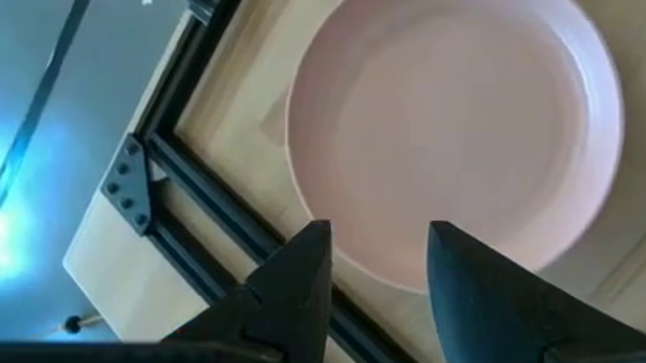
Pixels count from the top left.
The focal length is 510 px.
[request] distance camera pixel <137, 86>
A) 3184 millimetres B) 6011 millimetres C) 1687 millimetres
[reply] C) 1687 millimetres
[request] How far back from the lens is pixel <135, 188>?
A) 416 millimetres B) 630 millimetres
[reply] A) 416 millimetres
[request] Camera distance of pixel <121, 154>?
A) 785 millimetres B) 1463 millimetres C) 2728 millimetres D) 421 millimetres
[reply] D) 421 millimetres
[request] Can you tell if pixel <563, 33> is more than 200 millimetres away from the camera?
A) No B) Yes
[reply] B) Yes
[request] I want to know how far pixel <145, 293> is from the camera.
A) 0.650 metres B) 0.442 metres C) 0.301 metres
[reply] B) 0.442 metres
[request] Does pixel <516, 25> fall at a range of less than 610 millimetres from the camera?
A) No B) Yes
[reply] B) Yes
